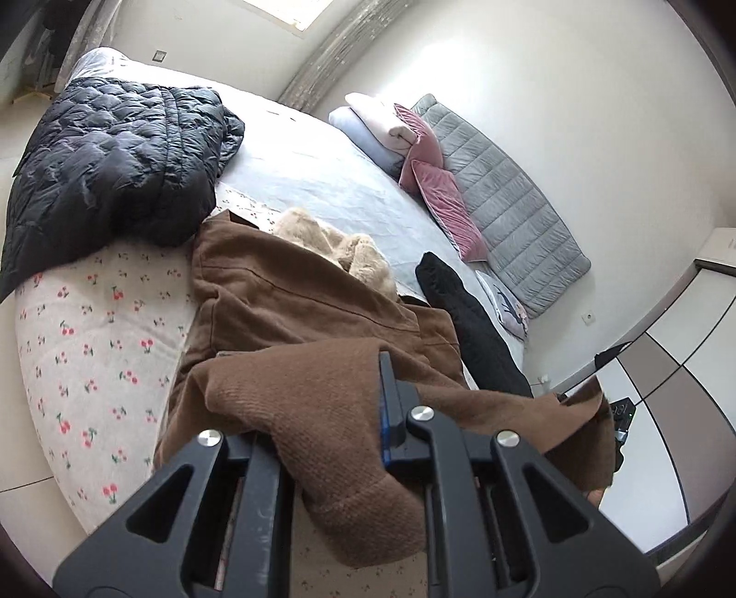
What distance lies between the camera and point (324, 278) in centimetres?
43.3

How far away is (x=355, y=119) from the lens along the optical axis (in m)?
1.680

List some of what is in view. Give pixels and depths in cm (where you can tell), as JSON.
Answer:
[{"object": "brown coat", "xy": [295, 295], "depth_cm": 38.6}, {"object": "bed", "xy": [331, 184], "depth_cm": 91.4}, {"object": "headboard", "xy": [502, 203], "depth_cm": 178.7}, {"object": "cherry-print sheet", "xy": [92, 350]}]

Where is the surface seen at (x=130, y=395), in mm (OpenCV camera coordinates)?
(-205, 95, 182)

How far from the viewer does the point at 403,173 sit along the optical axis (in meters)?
1.638

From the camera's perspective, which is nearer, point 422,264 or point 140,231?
point 140,231

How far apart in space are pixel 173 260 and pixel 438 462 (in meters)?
0.376

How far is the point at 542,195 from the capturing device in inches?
65.24

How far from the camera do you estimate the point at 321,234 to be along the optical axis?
1.662ft

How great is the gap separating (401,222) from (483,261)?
0.957 metres

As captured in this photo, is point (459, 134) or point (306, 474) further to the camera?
point (459, 134)

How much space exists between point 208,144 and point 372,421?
484 millimetres

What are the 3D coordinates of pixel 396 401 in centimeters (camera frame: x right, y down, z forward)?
(1.3, 3.7, 8.9)

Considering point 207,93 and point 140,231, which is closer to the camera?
point 140,231

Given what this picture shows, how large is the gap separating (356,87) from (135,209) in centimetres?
286.8

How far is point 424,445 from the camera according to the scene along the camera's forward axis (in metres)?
0.072

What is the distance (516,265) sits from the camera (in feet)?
5.873

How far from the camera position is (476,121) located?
1811 mm
